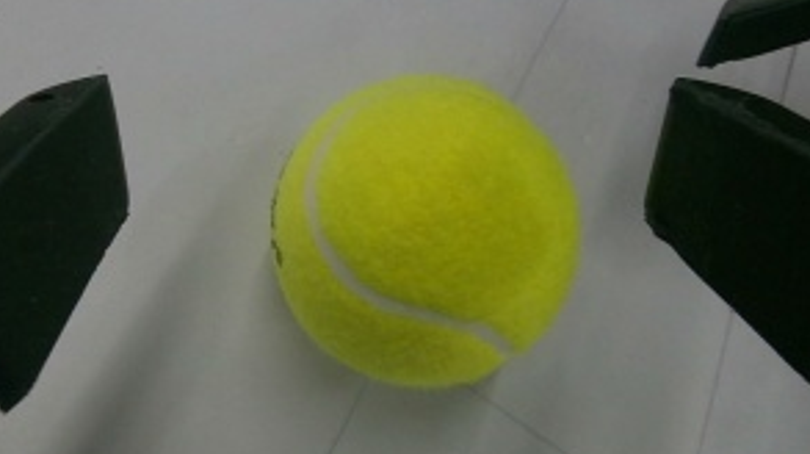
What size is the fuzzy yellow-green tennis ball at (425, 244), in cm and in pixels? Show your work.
True span ≈ 6.0 cm
Edge pixels: (425, 76), (425, 386)
Span in the image = 386 − 76 = 310 px
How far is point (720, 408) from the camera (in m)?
0.175
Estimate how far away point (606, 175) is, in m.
0.198
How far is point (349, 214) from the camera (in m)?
0.106
